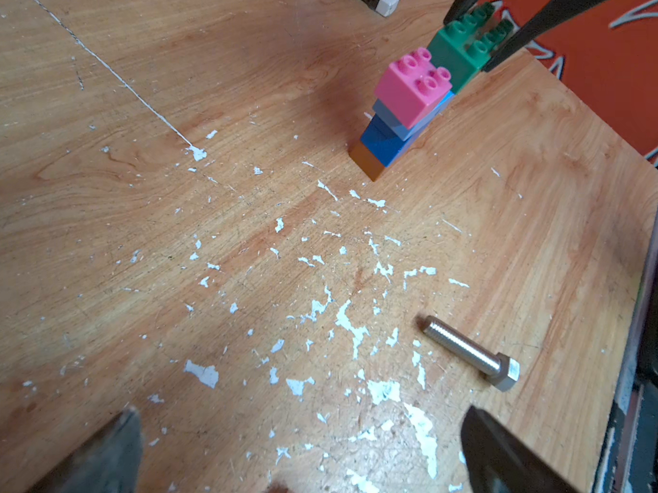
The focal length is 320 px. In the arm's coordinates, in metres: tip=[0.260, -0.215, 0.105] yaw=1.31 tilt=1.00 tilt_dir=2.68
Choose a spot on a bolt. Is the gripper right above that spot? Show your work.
Bolt: pixel (499, 366)
Spot straight below the gripper: (247, 428)
Gap right in the picture ≈ 0.167 m
Gap up in the picture ≈ 0.035 m
Picture right, in the arm's axes = (cos(yaw), sin(yaw)) = (cos(1.31), sin(1.31)) = (0.258, 0.966)
Picture up, in the arm's axes = (-sin(yaw), cos(yaw)) = (-0.966, 0.258)
Move = gap right × picture right + gap up × picture up = 0.167 × (0.258, 0.966) + 0.035 × (-0.966, 0.258) = (0.009, 0.170) m
New position = tip + move = (0.260, -0.215) + (0.009, 0.170) = (0.269, -0.045) m
Distance to move = √(0.009² + 0.170²) = 0.170 m
Lined up (within 0.02 m)? 0.170 ≥ 0.02, so no
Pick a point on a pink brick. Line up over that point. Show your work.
Pink brick: pixel (412, 88)
Spot straight below the gripper: (247, 428)
Gap right in the picture ≈ 0.075 m
Gap up in the picture ≈ 0.173 m
Picture right, in the arm's axes = (cos(yaw), sin(yaw)) = (cos(1.31), sin(1.31)) = (0.258, 0.966)
Picture up, in the arm's axes = (-sin(yaw), cos(yaw)) = (-0.966, 0.258)
Move = gap right × picture right + gap up × picture up = 0.075 × (0.258, 0.966) + 0.173 × (-0.966, 0.258) = (-0.148, 0.117) m
New position = tip + move = (0.260, -0.215) + (-0.148, 0.117) = (0.112, -0.098) m
Distance to move = √((-0.148)² + 0.117²) = 0.189 m
Lined up before the move (within 0.02 m)? 0.189 ≥ 0.02, so no
